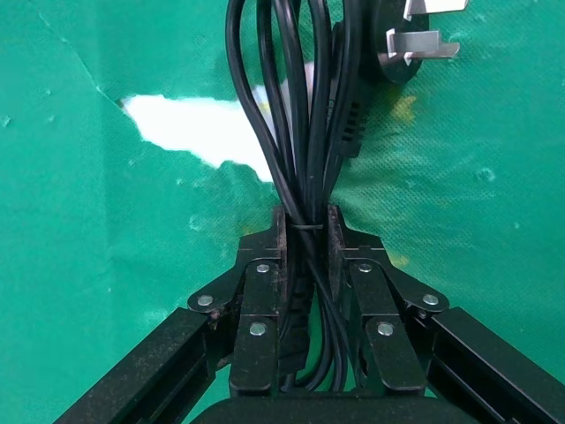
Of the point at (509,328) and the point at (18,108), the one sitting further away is the point at (18,108).
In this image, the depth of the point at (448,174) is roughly 0.166m.
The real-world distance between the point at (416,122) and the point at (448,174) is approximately 0.027m.
